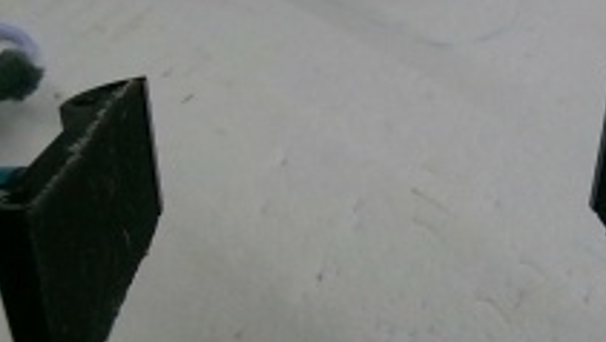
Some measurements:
In camera coordinates, the spot at pixel (584, 58) has a depth of 23.8 cm.
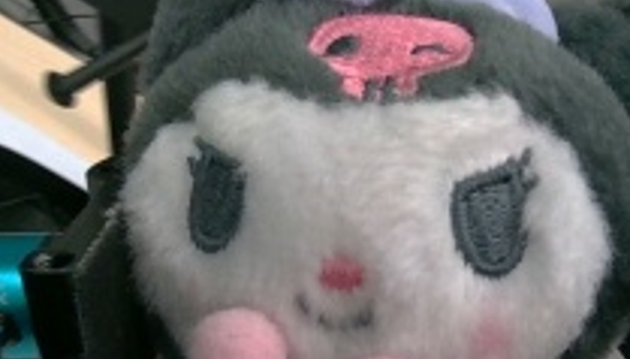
In camera coordinates, the spot at pixel (613, 152) has a depth of 8.1 cm.
